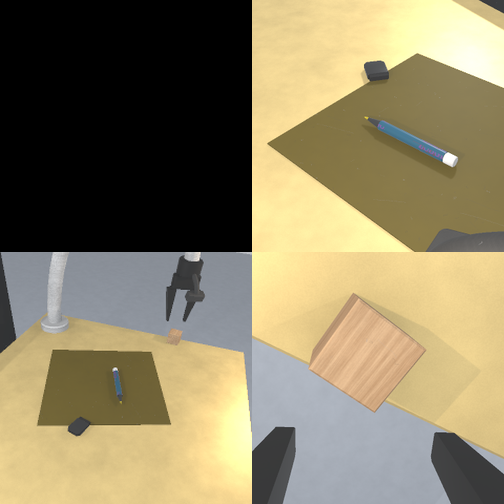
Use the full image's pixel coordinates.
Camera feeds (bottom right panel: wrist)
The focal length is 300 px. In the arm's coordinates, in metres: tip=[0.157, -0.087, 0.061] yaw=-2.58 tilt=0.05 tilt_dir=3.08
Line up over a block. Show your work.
Block: pixel (364, 354)
Where the gripper would land: (353, 383)
Error right in the image ~ 0.001 m
Error up in the image ~ 0.026 m
Image right, in the arm's axes = (cos(yaw), sin(yaw)) = (cos(-2.58), sin(-2.58)) = (-0.846, -0.533)
Image up, in the arm's axes = (-sin(yaw), cos(yaw)) = (0.533, -0.846)
Move = error right * image right + error up * image up = 0.001 * (-0.846, -0.533) + 0.026 * (0.533, -0.846) = (0.013, -0.023) m
Goal = tip + move = (0.157, -0.087) + (0.013, -0.023) = (0.170, -0.110) m
Length of the move = sqrt(0.013**2 + (-0.023)**2) = 0.026 m
Lined up before moving (within 0.02 m)? 0.026 >= 0.02, so no
